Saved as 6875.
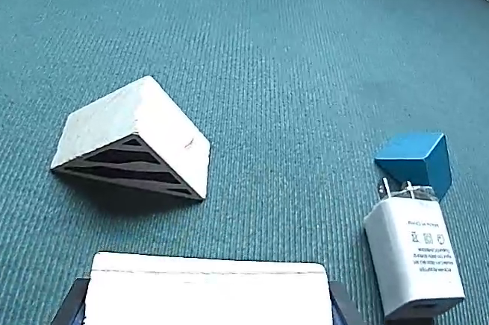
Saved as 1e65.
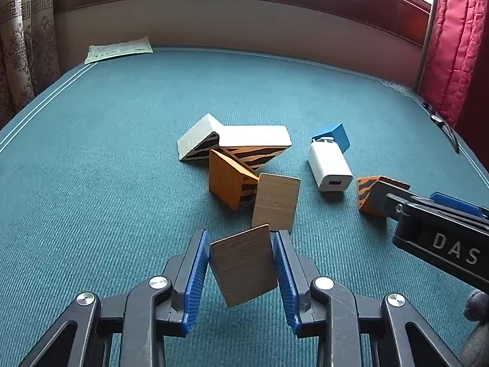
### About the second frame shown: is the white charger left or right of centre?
right

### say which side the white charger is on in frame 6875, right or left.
right

